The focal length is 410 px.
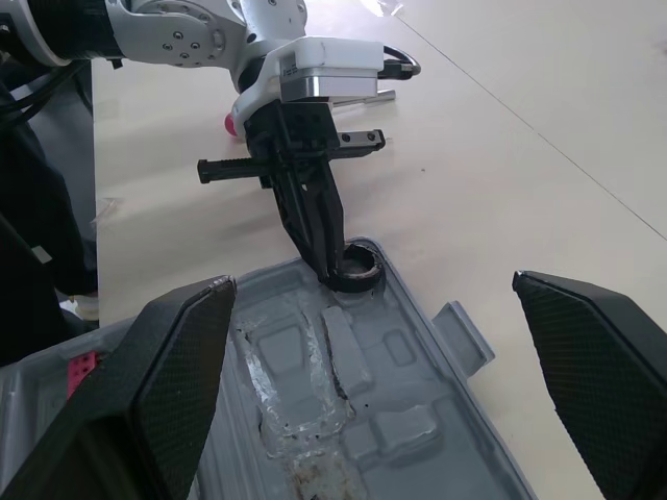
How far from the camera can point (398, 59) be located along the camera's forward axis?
248 millimetres

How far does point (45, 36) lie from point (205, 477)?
0.27 m

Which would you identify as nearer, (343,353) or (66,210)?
(343,353)

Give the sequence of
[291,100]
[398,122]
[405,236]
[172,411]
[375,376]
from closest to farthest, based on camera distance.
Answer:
[172,411]
[291,100]
[375,376]
[405,236]
[398,122]

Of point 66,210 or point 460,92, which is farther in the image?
point 66,210

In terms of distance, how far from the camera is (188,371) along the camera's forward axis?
0.07m

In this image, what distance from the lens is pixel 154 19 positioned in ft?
0.81

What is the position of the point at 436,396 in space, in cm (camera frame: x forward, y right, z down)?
(22.8, 5.8, 8.2)

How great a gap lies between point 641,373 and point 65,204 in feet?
3.03

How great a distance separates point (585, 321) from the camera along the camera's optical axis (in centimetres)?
7.4

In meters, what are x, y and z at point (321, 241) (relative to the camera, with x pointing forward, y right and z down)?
(0.254, -0.007, -0.005)

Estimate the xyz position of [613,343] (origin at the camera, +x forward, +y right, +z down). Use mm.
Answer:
(66, 46, 15)

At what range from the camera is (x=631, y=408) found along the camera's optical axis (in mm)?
63

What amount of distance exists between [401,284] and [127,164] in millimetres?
299

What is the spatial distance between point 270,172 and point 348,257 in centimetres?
7.7

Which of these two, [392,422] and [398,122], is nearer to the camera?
[392,422]

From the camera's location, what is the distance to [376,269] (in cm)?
27.0

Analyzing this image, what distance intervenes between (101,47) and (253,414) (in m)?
0.24

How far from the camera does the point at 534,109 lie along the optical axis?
398mm

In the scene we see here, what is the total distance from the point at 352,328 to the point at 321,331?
0.066ft

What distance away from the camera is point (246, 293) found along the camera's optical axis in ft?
0.91

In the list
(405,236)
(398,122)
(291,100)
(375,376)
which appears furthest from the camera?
(398,122)

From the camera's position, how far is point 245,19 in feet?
0.84
